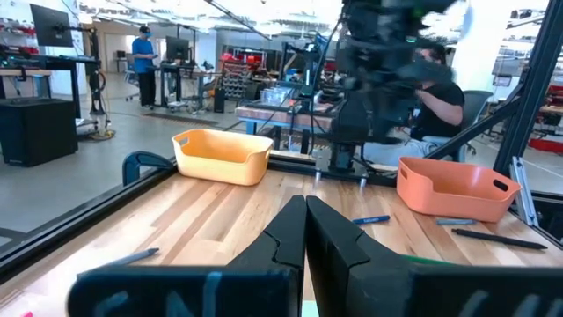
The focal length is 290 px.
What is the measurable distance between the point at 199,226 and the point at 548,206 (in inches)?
29.33

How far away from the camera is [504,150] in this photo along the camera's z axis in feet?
2.05

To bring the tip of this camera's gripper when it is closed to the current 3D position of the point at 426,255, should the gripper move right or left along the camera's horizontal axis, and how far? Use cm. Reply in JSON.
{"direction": "right", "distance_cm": 19.9}

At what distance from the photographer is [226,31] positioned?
4510 mm

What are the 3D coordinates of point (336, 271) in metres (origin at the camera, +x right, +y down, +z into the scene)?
(0.013, 0.026, 0.067)

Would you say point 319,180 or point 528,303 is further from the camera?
point 319,180

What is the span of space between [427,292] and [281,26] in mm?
4874

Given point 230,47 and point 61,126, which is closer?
point 61,126

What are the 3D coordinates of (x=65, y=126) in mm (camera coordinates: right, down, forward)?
(-2319, -368, 3003)

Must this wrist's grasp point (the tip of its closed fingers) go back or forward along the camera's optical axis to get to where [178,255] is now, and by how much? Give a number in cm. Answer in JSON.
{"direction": "forward", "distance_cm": 24.9}

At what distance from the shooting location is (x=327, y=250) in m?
0.07

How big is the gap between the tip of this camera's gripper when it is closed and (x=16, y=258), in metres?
0.37

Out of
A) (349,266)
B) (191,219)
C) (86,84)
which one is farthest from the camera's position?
(86,84)

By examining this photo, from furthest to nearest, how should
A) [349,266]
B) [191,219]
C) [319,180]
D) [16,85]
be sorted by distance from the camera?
[16,85], [319,180], [191,219], [349,266]

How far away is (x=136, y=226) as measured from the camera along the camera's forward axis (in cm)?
41.2

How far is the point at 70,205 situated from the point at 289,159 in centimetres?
210.2

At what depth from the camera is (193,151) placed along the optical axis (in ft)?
2.20

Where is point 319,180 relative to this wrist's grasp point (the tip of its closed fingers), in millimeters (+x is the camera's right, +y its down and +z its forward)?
(76, 26, 567)

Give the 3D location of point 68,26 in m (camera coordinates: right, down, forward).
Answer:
(-2.642, -1.646, 3.462)

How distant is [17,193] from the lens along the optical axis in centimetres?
220.0

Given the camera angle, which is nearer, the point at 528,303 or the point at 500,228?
the point at 528,303

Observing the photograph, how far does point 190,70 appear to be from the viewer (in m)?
4.56

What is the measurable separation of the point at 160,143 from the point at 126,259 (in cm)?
366.3

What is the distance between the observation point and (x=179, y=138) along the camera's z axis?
2.038 feet

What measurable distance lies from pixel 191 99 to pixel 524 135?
4.81 metres

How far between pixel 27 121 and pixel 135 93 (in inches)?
90.89

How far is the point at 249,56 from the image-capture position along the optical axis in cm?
456.9
